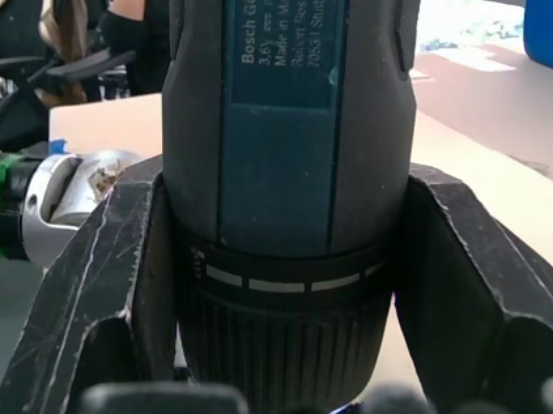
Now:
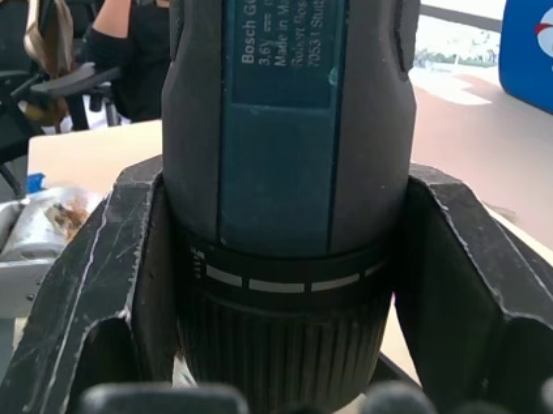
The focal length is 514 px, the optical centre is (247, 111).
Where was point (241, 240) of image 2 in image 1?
on the gripper
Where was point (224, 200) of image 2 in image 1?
on the gripper
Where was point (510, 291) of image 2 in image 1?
on the gripper
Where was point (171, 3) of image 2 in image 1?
on the gripper
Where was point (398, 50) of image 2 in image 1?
on the gripper
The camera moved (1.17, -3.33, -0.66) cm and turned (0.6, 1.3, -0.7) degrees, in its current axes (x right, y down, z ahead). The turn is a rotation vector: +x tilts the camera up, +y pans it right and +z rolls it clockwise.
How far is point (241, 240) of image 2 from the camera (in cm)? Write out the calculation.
In image 1: it moves with the camera, so can't triangulate
Estimated depth: about 7.0 cm
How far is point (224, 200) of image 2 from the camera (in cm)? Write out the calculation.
In image 1: it moves with the camera, so can't triangulate
Estimated depth: about 6.9 cm
